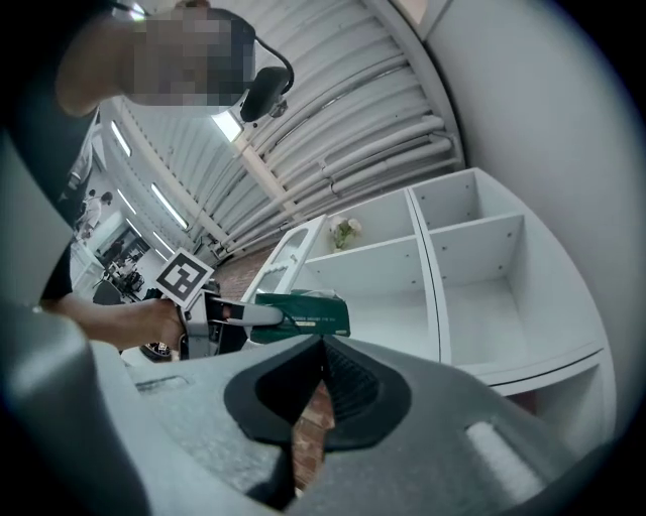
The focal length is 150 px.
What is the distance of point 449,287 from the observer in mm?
440

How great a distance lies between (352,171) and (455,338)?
1.381 metres

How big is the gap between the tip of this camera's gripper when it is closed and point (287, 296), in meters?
0.152

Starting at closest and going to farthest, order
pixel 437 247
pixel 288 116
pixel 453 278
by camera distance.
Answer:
1. pixel 437 247
2. pixel 453 278
3. pixel 288 116

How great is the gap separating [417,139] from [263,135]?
5.556ft

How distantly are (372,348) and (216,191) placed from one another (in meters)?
3.286

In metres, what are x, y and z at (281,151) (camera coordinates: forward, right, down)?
(1.620, -0.522, -1.293)

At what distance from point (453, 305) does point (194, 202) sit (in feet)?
13.795

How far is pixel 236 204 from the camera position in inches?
96.92

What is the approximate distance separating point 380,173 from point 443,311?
1230mm

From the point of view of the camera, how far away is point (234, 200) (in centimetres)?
239.7

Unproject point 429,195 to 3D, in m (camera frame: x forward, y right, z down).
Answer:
(0.546, 0.450, -0.263)

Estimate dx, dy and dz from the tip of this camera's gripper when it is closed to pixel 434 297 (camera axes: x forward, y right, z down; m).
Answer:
(0.136, 0.214, 0.024)

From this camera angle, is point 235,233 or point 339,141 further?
point 235,233

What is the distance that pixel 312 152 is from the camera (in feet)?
5.093

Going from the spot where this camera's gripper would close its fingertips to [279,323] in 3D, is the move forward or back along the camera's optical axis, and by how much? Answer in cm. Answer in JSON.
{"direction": "forward", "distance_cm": 11.8}

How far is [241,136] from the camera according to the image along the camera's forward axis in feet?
4.777

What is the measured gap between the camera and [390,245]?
0.411 m

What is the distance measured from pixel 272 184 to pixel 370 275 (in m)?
1.855

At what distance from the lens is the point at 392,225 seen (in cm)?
71.0

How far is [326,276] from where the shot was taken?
612mm

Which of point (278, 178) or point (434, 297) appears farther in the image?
point (278, 178)

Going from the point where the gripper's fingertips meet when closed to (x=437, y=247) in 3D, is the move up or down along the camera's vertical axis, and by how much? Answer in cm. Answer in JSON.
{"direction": "up", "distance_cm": 7.9}

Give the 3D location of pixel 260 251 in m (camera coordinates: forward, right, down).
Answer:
(2.337, -1.004, -0.085)

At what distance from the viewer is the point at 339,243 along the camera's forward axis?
2.276ft

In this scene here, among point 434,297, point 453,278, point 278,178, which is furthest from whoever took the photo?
point 278,178

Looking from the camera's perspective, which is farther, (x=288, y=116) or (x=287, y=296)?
(x=288, y=116)
